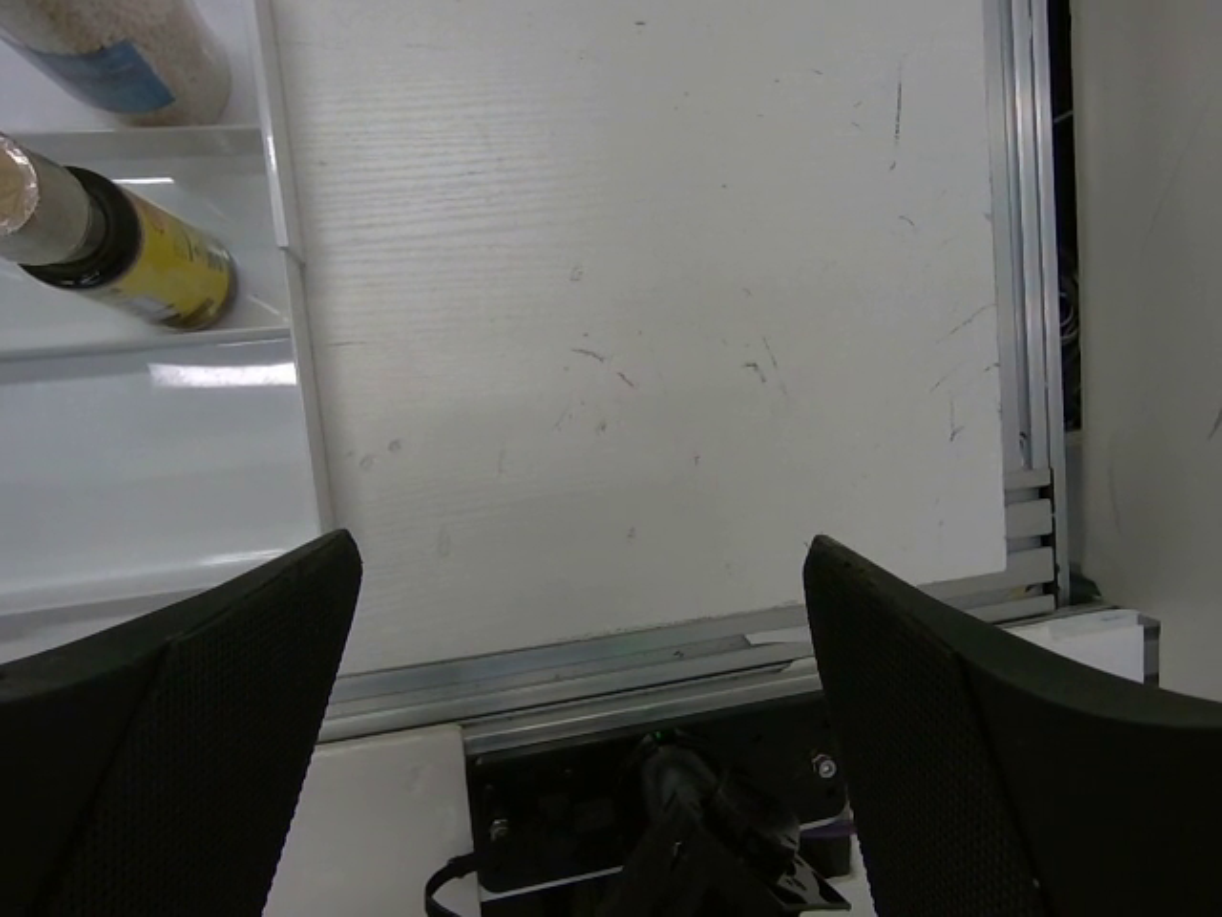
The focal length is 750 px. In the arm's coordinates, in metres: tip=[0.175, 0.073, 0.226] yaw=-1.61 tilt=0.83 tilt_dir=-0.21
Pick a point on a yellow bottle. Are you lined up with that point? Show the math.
Yellow bottle: pixel (115, 249)
Spot straight below the gripper: (515, 473)
Gap right in the image ≈ -0.125 m
Gap up in the image ≈ 0.075 m
Image right, in the arm's axes = (cos(yaw), sin(yaw)) = (cos(-1.61), sin(-1.61)) = (-0.039, -0.999)
Image up, in the arm's axes = (-sin(yaw), cos(yaw)) = (0.999, -0.039)
Move = gap right × image right + gap up × image up = -0.125 × (-0.039, -0.999) + 0.075 × (0.999, -0.039) = (0.080, 0.122) m
Goal = tip + move = (0.175, 0.073) + (0.080, 0.122) = (0.255, 0.195) m
Length of the move = √(0.080² + 0.122²) = 0.146 m
Lined up (within 0.02 m)? 0.146 ≥ 0.02, so no
